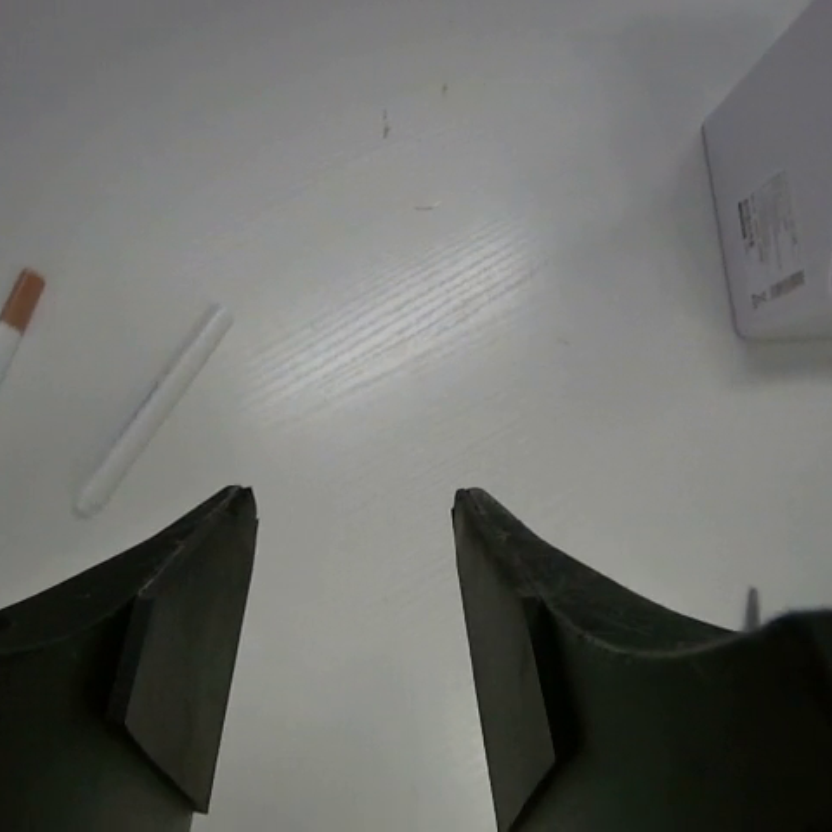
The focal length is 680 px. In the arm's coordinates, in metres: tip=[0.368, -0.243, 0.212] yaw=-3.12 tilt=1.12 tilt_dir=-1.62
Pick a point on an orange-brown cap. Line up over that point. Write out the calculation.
Orange-brown cap: at (23, 299)
Spot straight below the gripper: (314, 545)
Offset right in the picture ≈ -0.147 m
Offset up in the picture ≈ 0.120 m
Picture right, in the arm's axes = (cos(yaw), sin(yaw)) = (cos(-3.12), sin(-3.12)) = (-1.000, -0.022)
Picture up, in the arm's axes = (-sin(yaw), cos(yaw)) = (0.022, -1.000)
Move = offset right × picture right + offset up × picture up = -0.147 × (-1.000, -0.022) + 0.120 × (0.022, -1.000) = (0.150, -0.117) m
Target = tip + move = (0.368, -0.243) + (0.150, -0.117) = (0.518, -0.360) m
Length of the move = √(0.150² + (-0.117)²) = 0.190 m
Lined up before moving (within 0.02 m)? 0.190 ≥ 0.02, so no
